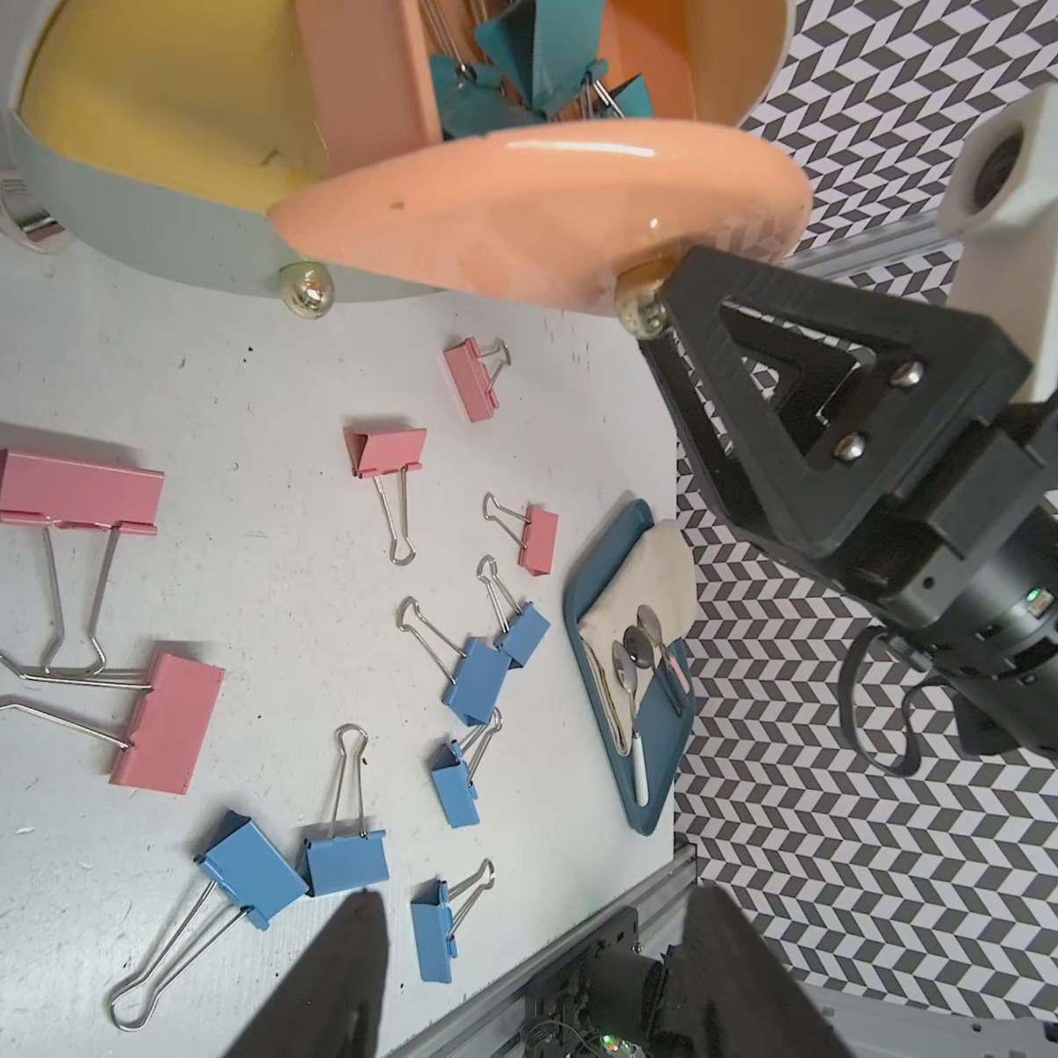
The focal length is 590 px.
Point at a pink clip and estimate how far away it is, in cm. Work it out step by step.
Position in the image: (66, 494)
Opposite edges: (71, 527), (77, 460)
Size in pixels = √((77 − 71)² + (527 − 460)²) = 67 px
Physical size ≈ 2.5 cm
Distance = focal length × physical size / size in pixels = 590 × 2.5 / 67 = 22.0 cm
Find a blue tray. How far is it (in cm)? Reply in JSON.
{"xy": [666, 729], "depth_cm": 73.7}
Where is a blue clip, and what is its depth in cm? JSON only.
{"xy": [436, 923], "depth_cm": 38.5}
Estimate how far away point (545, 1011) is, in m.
0.47
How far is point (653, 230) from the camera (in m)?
0.15
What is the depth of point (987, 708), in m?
0.21
